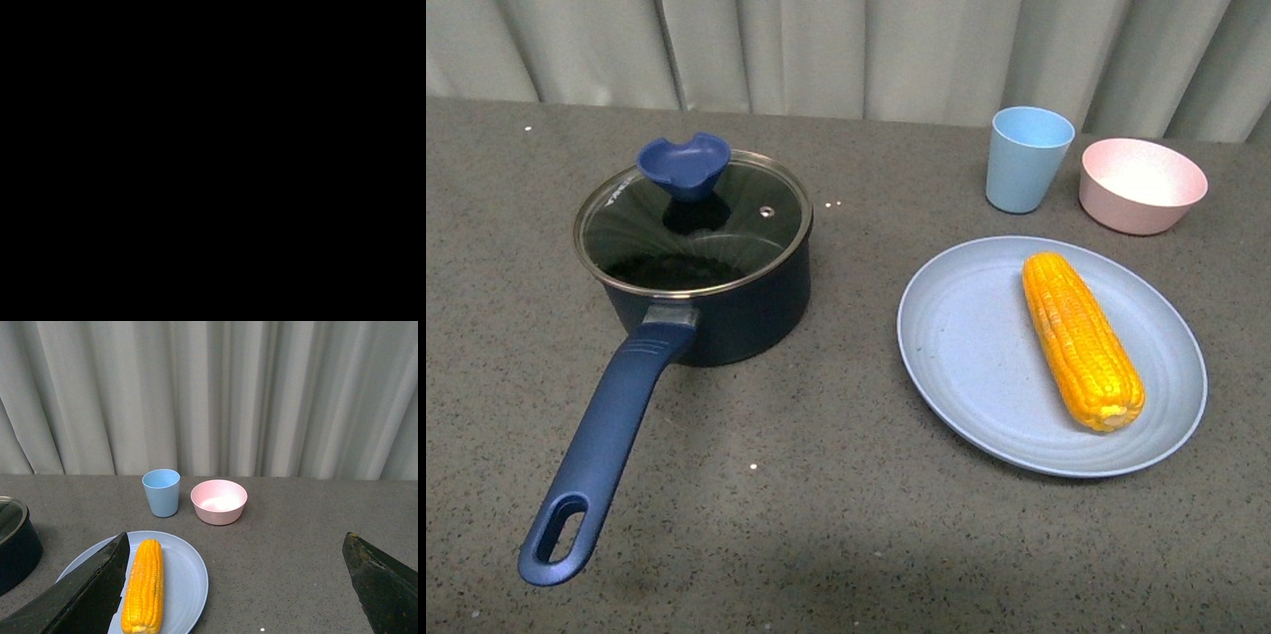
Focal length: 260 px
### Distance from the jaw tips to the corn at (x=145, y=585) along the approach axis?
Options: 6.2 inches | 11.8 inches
6.2 inches

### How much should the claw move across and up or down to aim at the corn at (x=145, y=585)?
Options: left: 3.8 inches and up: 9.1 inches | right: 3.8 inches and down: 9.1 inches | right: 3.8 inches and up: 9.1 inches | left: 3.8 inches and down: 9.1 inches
left: 3.8 inches and down: 9.1 inches

